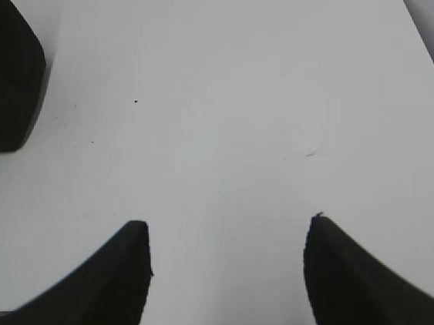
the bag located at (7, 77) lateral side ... left
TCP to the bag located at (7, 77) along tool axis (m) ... 0.309
